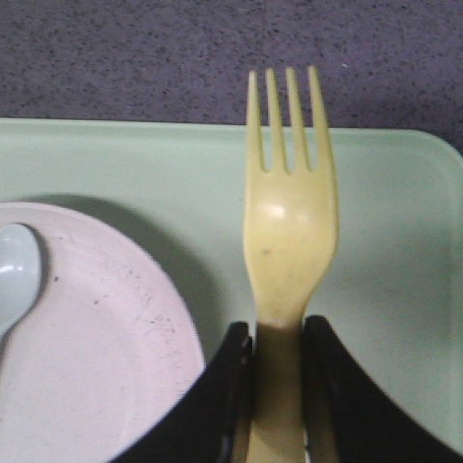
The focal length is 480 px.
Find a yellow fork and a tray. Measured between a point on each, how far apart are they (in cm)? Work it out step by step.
Yellow fork: at (291, 217), depth ≈ 12.0 cm
Tray: at (395, 295), depth ≈ 24.6 cm
Gap across the image ≈ 6.8 cm
Depth gap = 24.6 - 12.0 = 12.6 cm
Straight-line distance = √(gap across the image² + depth gap²) = √(6.8² + 12.6²) = 14.3 cm
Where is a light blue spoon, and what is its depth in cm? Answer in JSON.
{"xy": [8, 285], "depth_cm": 24.4}
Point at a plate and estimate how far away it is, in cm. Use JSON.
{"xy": [104, 354], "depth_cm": 24.3}
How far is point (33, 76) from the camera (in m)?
0.276
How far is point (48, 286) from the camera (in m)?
0.249
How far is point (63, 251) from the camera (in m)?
0.248
